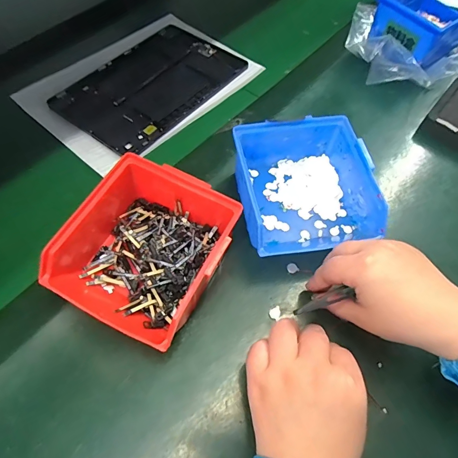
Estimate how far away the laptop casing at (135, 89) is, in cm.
48.6
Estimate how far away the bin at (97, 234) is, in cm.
31.9
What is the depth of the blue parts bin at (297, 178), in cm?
36.4
